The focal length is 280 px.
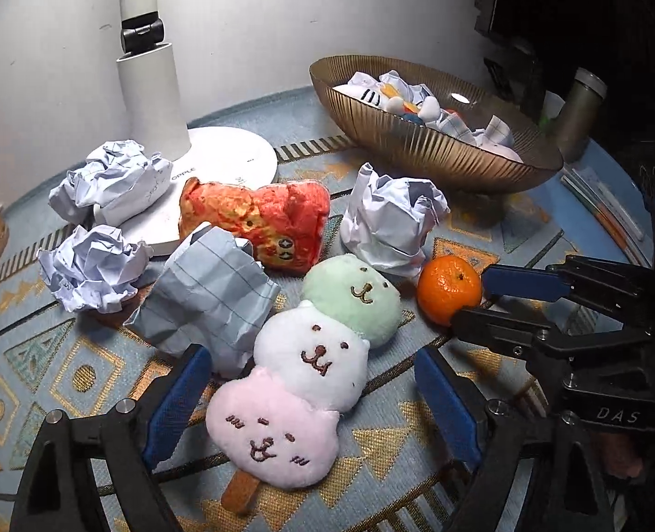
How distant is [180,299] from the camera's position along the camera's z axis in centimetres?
9.8

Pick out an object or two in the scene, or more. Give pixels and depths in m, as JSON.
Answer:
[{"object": "mandarin", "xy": [450, 290], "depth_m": 0.135}, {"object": "red squishy toy", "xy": [263, 220], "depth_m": 0.138}, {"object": "three-ball plush skewer", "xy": [309, 359], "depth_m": 0.103}]

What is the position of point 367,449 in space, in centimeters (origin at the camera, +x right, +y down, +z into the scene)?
(2.0, 8.5, 11.1)

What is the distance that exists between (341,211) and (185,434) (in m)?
0.174

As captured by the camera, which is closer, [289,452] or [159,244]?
[289,452]

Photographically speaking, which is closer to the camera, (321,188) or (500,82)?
(321,188)

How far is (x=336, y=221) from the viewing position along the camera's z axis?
0.648 feet

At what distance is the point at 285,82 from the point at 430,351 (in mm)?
314

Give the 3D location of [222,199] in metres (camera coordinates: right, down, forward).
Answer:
(-0.053, -0.034, 0.135)

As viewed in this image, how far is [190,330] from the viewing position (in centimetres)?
10.4

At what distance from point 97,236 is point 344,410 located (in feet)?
0.484

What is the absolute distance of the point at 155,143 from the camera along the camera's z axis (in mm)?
183

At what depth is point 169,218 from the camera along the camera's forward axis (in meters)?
0.162

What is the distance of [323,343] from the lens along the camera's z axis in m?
0.108

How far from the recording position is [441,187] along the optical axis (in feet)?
0.738

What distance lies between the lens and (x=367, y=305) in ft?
0.408

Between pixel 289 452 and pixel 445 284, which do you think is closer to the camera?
pixel 289 452

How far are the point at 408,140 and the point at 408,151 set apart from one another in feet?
0.034
